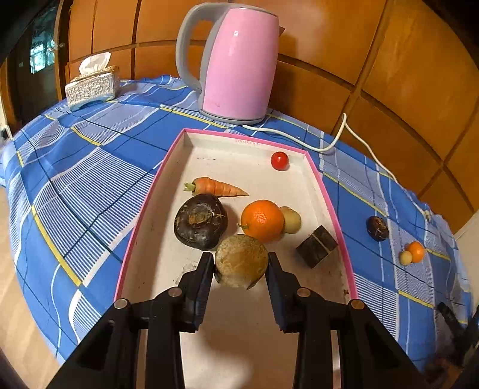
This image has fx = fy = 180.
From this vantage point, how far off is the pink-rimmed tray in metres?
0.204 metres

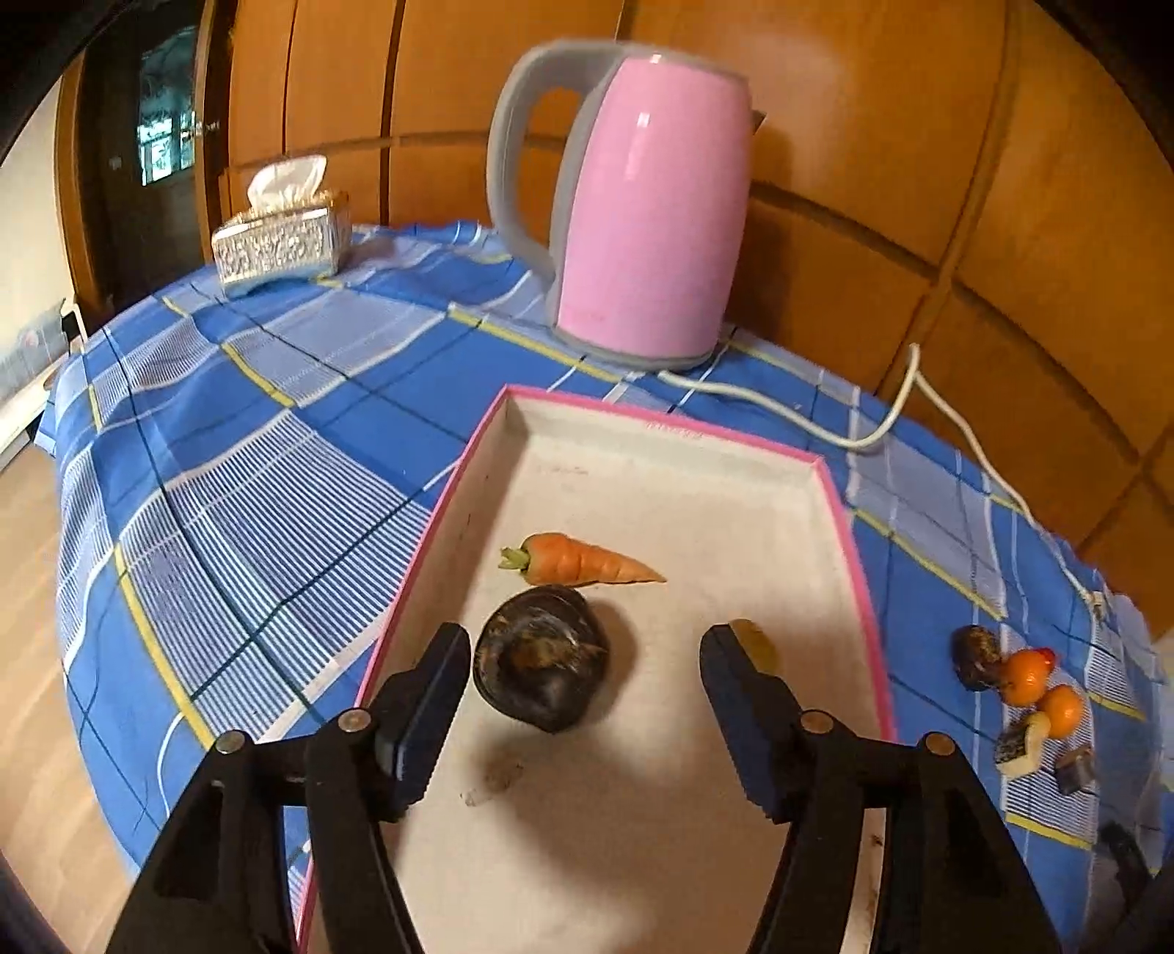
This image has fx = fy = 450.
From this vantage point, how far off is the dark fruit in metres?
0.139 metres

